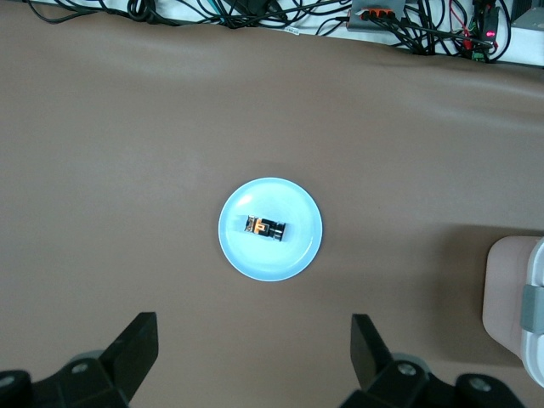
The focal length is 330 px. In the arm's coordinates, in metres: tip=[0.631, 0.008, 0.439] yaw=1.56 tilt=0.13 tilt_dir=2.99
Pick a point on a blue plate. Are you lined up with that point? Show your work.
Blue plate: at (267, 259)
Going straight down, the gripper lands at: (265, 250)
Offset right in the image ≈ 0.003 m
Offset up in the image ≈ -0.016 m
Image right, in the arm's axes = (cos(yaw), sin(yaw)) = (cos(1.56), sin(1.56)) = (0.011, 1.000)
Image up, in the arm's axes = (-sin(yaw), cos(yaw)) = (-1.000, 0.011)
Move = offset right × image right + offset up × image up = 0.003 × (0.011, 1.000) + (-0.016) × (-1.000, 0.011) = (0.016, 0.003) m
Target = tip + move = (0.631, 0.008) + (0.016, 0.003) = (0.647, 0.011) m
Length of the move = √(0.016² + 0.003²) = 0.016 m
Lined up (within 0.02 m)? 0.016 < 0.02, so yes
